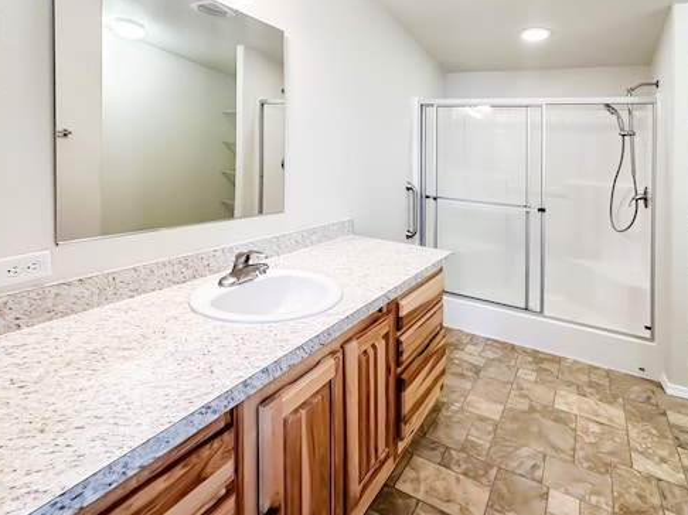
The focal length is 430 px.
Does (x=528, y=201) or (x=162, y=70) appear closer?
(x=162, y=70)

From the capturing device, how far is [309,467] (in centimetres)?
109

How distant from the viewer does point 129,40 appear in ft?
4.28

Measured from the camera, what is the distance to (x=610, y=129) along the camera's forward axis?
3.42 meters

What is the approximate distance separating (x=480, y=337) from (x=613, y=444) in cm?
141

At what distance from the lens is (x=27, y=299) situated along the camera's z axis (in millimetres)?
1011

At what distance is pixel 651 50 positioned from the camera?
11.2ft

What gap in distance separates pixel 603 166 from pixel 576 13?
1.23 metres

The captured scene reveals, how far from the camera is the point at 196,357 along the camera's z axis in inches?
34.8

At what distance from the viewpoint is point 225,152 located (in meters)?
1.65

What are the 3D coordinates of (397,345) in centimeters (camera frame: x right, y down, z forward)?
(20, 33, 160)

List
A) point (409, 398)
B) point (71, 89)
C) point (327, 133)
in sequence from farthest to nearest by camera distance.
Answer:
point (327, 133), point (409, 398), point (71, 89)

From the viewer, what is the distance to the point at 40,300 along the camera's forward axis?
3.39 feet

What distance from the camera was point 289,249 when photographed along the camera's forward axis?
1.97m

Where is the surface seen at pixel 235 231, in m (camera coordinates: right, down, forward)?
(-0.43, -0.10, 1.68)

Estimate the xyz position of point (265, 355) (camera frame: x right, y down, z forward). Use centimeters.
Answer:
(-17, 21, 91)

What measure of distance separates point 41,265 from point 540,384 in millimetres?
2692

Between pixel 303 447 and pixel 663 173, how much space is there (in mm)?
2883

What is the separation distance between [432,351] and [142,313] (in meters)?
1.31

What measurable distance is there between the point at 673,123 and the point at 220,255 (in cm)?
262

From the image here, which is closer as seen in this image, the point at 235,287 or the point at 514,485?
the point at 235,287

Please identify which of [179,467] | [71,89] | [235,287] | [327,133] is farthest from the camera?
[327,133]
